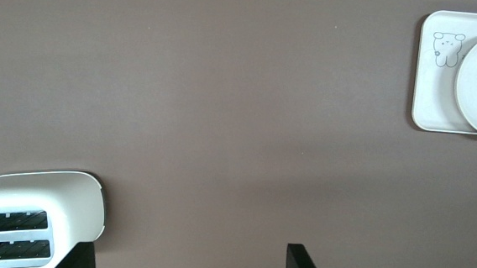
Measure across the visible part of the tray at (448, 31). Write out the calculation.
Actual size ≈ 22.2 cm
Opposite edges: (444, 11), (444, 131)
Apparent size = 131 − 11 = 120 px
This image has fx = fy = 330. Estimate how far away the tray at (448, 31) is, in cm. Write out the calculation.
Distance = focal length × actual size ÷ apparent size = 330 × 22.2 ÷ 120 = 61.0 cm
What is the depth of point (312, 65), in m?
0.60
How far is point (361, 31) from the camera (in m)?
0.60
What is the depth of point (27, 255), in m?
0.46
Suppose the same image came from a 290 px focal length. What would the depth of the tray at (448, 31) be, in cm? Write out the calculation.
Distance = focal length × actual size ÷ apparent size = 290 × 22.2 ÷ 120 = 53.6 cm
